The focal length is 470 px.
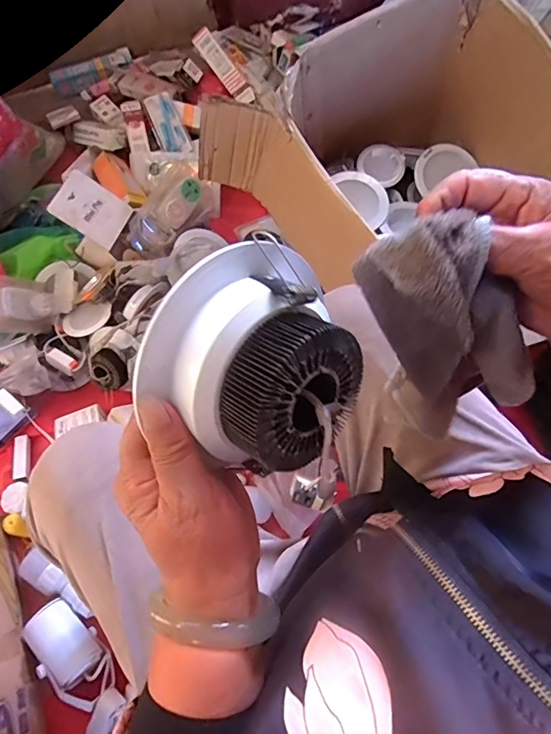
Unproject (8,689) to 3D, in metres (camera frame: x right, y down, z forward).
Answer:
(-0.364, 0.441, 0.640)

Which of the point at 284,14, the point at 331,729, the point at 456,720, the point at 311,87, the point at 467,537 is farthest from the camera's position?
the point at 284,14

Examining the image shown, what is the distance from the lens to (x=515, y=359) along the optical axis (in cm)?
26.9

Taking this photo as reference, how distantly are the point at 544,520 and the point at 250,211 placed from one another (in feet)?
3.16

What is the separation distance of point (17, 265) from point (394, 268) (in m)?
0.90

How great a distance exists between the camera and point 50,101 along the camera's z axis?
130.9cm

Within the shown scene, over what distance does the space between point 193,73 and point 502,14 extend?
0.69 m

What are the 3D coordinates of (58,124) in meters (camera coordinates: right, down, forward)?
(-0.544, -0.609, 1.178)

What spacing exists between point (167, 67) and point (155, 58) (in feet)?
0.24

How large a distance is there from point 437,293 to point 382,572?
14.5 centimetres

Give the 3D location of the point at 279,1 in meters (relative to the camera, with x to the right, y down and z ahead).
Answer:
(0.011, -0.996, 1.276)

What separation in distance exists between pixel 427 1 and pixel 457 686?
0.97m

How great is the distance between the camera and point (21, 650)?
0.70 m

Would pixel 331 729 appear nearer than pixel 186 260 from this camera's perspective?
Yes

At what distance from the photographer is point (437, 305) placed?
0.24 m

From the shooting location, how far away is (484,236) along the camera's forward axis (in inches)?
9.14

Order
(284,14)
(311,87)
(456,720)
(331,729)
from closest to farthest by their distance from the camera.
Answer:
1. (456,720)
2. (331,729)
3. (311,87)
4. (284,14)

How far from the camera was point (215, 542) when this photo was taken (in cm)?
23.3

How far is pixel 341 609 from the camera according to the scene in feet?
0.81

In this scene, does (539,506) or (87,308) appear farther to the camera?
(87,308)

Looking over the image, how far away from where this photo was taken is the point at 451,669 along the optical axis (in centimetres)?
19.1

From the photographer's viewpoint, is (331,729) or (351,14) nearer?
(331,729)

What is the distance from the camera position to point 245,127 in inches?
29.80
